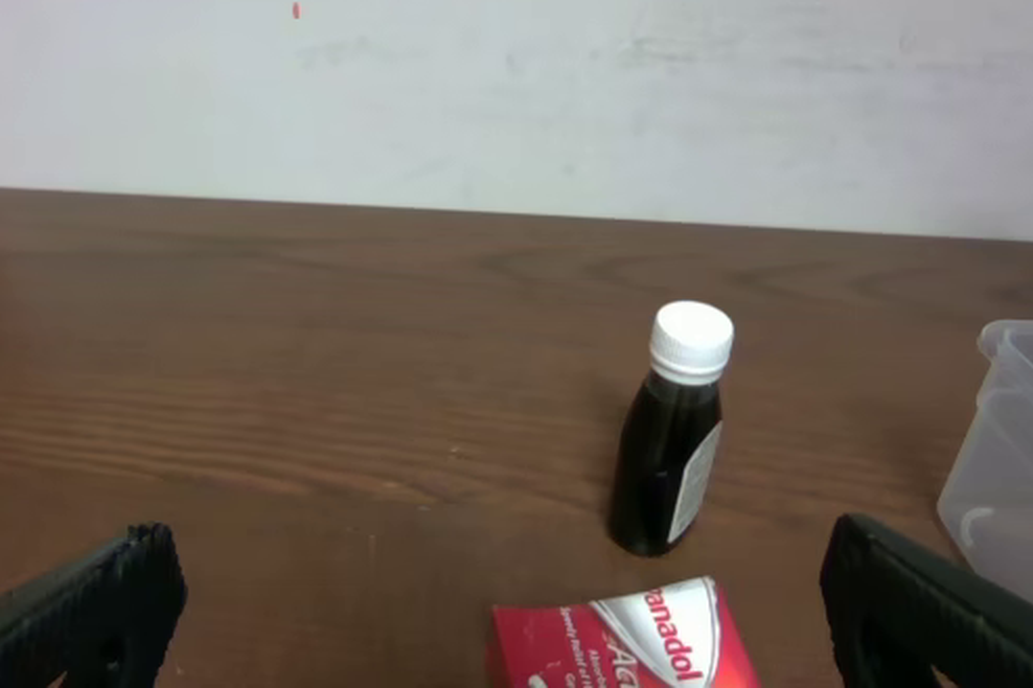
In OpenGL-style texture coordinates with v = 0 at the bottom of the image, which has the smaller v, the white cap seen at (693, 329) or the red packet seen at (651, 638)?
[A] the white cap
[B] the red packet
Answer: B
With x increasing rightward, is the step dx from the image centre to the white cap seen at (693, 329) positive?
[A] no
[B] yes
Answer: B
